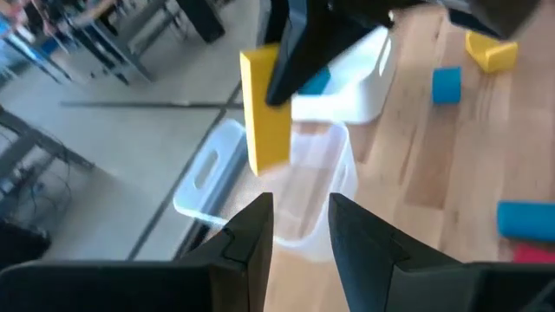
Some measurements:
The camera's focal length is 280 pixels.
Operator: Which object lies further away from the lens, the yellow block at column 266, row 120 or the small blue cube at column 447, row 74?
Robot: the small blue cube
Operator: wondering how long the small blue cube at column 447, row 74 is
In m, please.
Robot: ~0.043 m
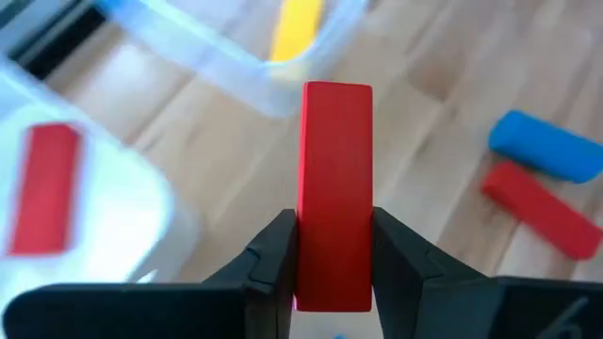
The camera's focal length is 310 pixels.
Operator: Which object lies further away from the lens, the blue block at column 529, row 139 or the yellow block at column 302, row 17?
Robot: the yellow block
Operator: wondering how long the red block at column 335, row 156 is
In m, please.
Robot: ~0.072 m
